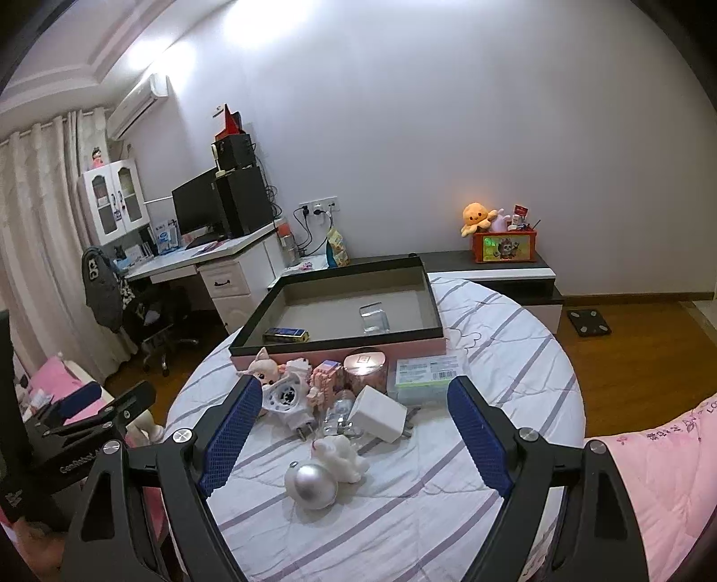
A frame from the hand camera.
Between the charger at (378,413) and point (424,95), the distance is 149.4 cm.
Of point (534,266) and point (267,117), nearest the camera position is point (534,266).
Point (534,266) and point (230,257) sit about 148.7 cm from each other.
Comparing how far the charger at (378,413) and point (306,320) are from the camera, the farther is point (306,320).
